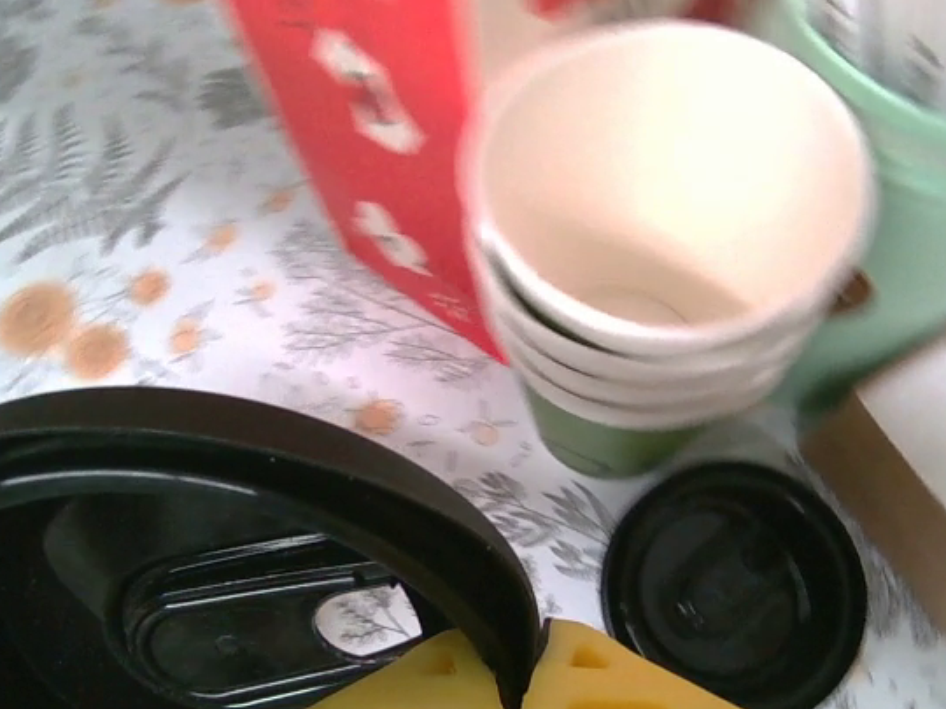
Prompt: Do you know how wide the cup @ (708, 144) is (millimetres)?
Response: 88

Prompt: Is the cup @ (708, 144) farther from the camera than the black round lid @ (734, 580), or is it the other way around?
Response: black round lid

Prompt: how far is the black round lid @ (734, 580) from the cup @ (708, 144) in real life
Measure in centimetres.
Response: 15.2

